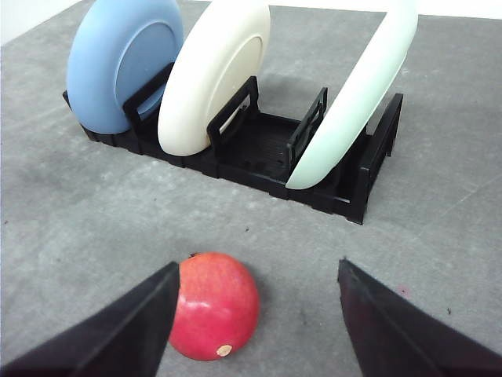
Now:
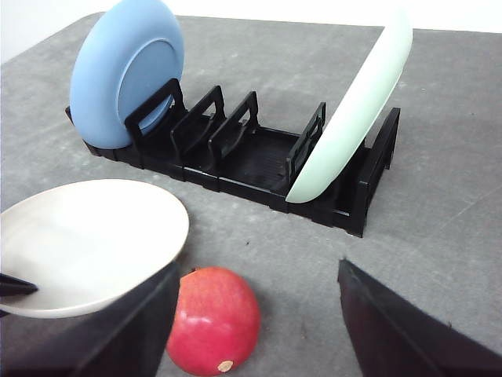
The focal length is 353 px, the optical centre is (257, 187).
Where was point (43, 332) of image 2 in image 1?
[42, 317]
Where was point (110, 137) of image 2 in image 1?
[109, 122]
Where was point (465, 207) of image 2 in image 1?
[466, 195]
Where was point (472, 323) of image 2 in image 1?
[471, 310]
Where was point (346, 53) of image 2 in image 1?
[348, 38]
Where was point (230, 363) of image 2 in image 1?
[229, 347]
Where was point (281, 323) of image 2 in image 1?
[280, 309]
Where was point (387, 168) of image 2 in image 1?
[389, 155]
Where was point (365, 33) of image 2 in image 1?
[367, 19]
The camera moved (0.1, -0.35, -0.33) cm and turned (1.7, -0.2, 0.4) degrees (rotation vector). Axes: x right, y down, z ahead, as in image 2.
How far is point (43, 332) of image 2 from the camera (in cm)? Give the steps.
Same point in image 1: (42, 317)
Lens distortion: small
Corrected for the turn = (42, 317) rotated by (-1.7, 0.2, -0.4) degrees = (42, 330)
Disparity in y = 330 - 332 = -2 px, too small to triangulate
Estimated depth ≈ 34.2 cm
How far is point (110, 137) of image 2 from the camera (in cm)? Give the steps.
Same point in image 1: (109, 122)
Lens distortion: small
Corrected for the turn = (109, 122) rotated by (-1.7, 0.2, -0.4) degrees = (111, 134)
Disparity in y = 134 - 137 = -3 px, too small to triangulate
Estimated depth ≈ 43.6 cm
